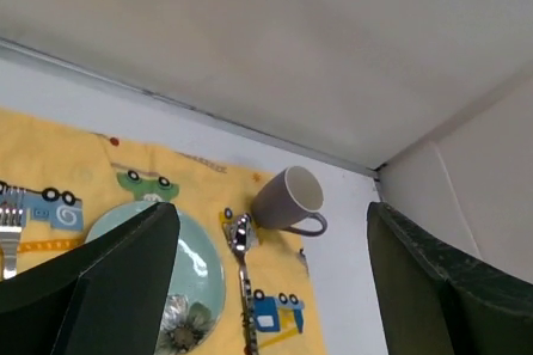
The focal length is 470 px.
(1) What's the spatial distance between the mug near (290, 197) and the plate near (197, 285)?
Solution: About 0.181 m apart.
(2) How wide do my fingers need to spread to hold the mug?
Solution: It measures about 0.102 m.
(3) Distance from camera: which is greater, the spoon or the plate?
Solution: That would be the spoon.
